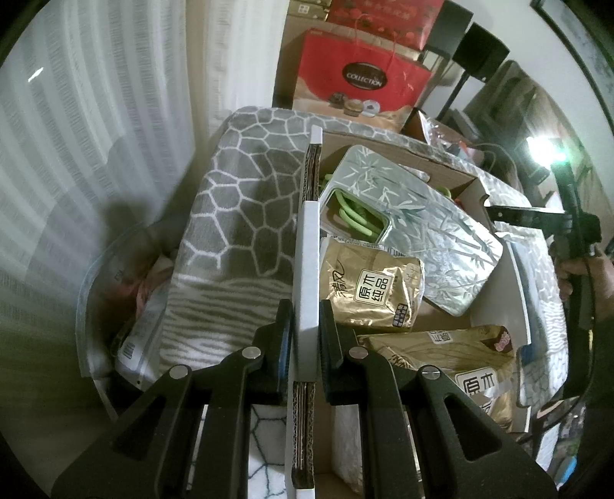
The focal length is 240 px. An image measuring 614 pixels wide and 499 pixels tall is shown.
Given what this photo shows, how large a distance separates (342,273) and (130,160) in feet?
0.93

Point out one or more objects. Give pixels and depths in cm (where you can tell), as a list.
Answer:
- cardboard box [495,284]: 13.8 cm
- clear bin [115,307]
- silver bamboo-print pouch [415,215]: 14.6 cm

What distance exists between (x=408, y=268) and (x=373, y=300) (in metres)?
0.03

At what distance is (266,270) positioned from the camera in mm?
162

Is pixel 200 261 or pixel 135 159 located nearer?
pixel 200 261

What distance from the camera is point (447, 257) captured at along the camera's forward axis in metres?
0.14

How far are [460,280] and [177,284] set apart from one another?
210 millimetres

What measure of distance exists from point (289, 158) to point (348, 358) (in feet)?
0.60

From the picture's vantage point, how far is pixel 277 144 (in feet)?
0.71

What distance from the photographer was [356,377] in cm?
6.0

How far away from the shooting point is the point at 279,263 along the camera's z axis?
166 mm

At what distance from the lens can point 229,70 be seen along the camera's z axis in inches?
7.81

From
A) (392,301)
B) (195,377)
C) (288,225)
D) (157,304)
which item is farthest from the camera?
(157,304)

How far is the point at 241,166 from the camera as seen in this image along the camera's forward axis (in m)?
0.20

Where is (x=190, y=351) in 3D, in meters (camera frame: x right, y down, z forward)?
(-0.082, 0.089, 0.123)

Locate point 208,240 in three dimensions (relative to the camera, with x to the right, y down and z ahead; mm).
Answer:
(-78, 14, 163)

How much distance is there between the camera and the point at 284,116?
0.773 feet

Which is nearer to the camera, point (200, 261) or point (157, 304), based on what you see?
point (200, 261)
